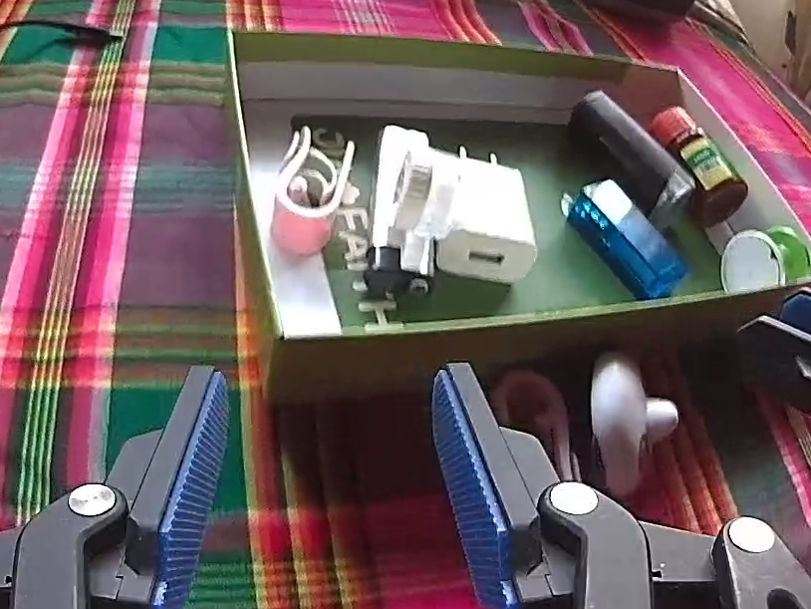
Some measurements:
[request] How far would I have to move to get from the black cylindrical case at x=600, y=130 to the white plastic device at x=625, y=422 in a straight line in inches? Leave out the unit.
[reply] 5.8
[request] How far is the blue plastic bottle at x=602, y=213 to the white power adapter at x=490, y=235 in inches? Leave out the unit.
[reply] 2.5
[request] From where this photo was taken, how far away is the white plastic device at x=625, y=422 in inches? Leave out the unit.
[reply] 5.9
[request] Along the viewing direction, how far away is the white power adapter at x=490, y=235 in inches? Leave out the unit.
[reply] 7.7
